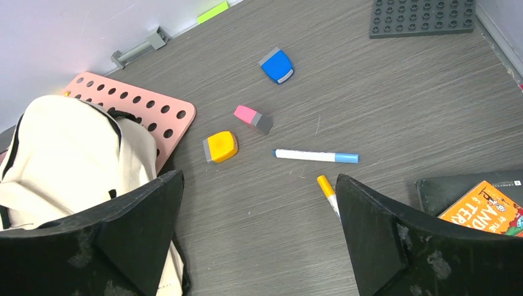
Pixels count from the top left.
The lateral correction needed for the blue-capped marker at (316, 156) is to the right.
In the pointing direction, the distance still to close between the jaws and the blue eraser at (276, 65) is 29.7 centimeters.
From the hand's current position, the pink eraser at (253, 119) is to the left.
In the photo, the blue eraser at (276, 65) is found to the right of the gripper.
The along-axis distance from the fingertips to the blue-capped marker at (316, 156) works out to 15.0 centimeters.
The dark studded baseplate sits 38.7 centimeters from the gripper's fingertips.
The camera depth at the yellow eraser at (221, 147) is 42.8 centimeters.
